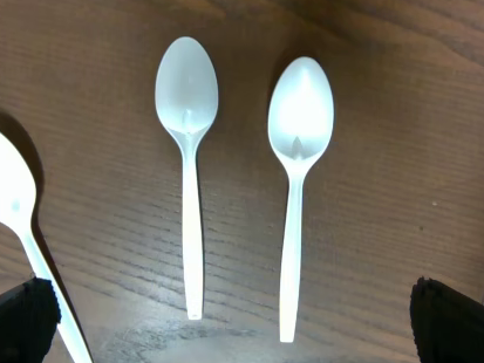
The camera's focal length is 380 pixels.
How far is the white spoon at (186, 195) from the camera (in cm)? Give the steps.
Physical size ≈ 16.4 cm
Opposite edges: (186, 38), (186, 308)
Size in the image = 308 - 38 = 270 px
Distance = focal length · physical size / size in the image = 380 · 16.4 / 270 = 23.1 cm
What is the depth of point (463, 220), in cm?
23.1
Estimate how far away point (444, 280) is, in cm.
23.2
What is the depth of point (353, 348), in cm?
23.3
